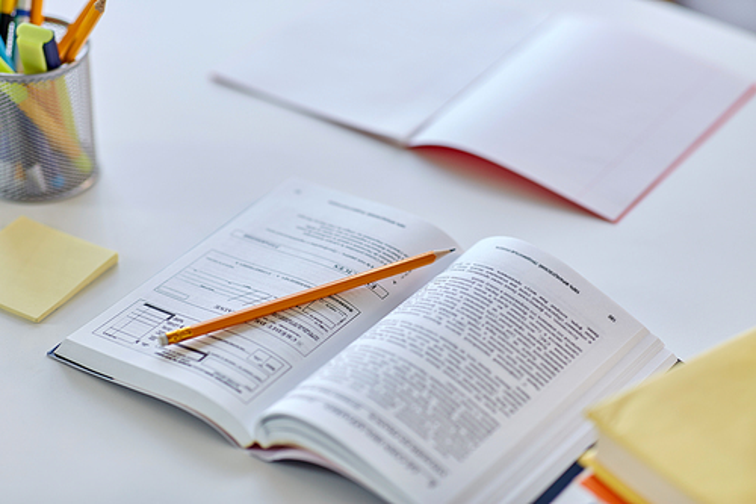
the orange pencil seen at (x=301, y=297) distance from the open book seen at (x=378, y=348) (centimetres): 7
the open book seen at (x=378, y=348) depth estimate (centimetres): 66
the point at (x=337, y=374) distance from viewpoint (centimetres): 65
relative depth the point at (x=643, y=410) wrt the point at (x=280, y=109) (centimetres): -35
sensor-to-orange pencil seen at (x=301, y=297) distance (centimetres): 71
